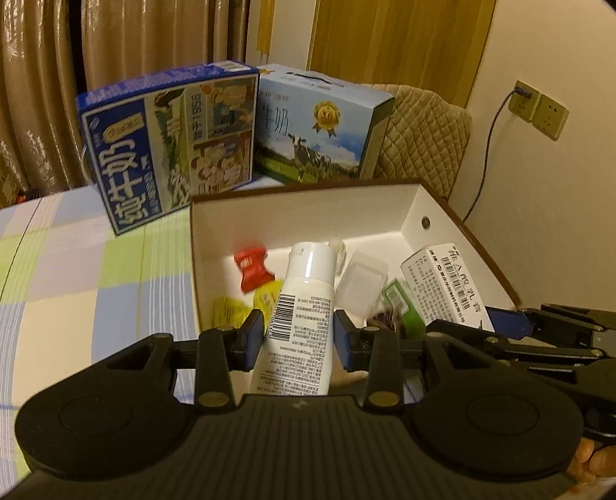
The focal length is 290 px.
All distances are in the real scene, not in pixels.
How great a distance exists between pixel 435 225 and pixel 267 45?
75.6cm

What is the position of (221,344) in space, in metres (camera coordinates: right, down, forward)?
(-0.029, 0.032, 0.091)

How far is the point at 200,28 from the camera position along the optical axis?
0.920 m

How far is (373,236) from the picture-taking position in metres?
0.493

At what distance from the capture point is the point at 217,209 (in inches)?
13.79

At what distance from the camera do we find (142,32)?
838mm

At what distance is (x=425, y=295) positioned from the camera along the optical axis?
7.15 inches

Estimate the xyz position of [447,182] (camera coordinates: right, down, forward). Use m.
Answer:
(0.424, -0.204, 0.797)

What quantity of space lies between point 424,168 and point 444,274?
0.657 meters

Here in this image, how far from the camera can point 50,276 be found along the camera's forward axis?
0.330 m

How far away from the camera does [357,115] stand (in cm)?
40.7

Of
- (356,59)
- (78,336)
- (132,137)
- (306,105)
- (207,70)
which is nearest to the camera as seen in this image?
(78,336)

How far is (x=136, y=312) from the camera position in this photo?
33.2 centimetres

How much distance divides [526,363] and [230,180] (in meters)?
0.515

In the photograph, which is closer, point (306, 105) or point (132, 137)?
point (132, 137)

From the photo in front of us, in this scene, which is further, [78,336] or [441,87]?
[441,87]

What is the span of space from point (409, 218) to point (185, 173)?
0.384m

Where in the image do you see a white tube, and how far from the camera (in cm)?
(303, 306), 14.8 cm

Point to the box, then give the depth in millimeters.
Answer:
(307, 216), 411 millimeters
